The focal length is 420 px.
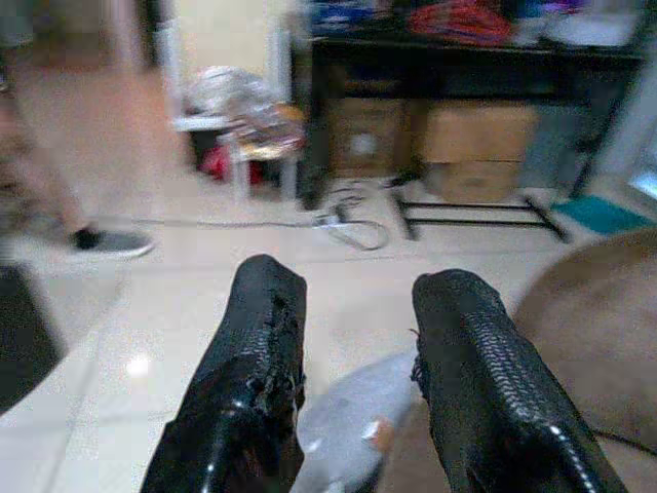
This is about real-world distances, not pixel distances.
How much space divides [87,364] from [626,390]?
1141 mm

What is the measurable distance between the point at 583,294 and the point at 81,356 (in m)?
1.139

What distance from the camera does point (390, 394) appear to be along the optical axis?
653 mm

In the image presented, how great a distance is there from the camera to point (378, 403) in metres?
0.641

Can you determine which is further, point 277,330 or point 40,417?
point 40,417

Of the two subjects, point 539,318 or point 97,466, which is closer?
point 539,318

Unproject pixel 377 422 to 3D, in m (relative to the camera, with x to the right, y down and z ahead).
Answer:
(0.070, 0.264, 0.616)

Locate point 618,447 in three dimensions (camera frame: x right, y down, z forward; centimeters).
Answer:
(40.4, 28.6, 58.8)

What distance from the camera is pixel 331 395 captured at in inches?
27.70

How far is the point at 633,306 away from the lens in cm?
52.6

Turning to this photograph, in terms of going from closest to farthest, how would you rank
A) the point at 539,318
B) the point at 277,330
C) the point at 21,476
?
the point at 277,330, the point at 539,318, the point at 21,476

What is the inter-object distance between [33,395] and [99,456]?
0.251 meters

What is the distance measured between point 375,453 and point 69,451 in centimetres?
71.8

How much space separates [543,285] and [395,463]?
0.320m

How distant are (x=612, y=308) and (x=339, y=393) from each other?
0.415m

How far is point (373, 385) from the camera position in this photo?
67.2cm

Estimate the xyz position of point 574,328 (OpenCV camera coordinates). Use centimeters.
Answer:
(32.3, 11.2, 55.1)

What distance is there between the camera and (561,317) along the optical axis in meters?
0.559

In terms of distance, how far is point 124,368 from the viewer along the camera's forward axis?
1067 mm

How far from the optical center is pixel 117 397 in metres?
1.000

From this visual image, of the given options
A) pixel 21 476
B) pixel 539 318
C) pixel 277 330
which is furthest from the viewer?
pixel 21 476

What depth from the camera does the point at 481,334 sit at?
0.073 meters

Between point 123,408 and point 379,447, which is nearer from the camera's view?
point 379,447
